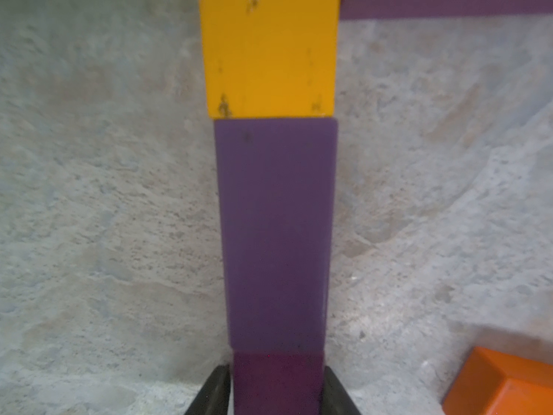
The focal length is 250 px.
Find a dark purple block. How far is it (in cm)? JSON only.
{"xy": [276, 381], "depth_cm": 7.8}
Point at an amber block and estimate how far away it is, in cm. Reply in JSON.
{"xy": [514, 399], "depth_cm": 7.8}
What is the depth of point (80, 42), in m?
0.065
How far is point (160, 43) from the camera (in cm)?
6.4
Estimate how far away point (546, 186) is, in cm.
7.1
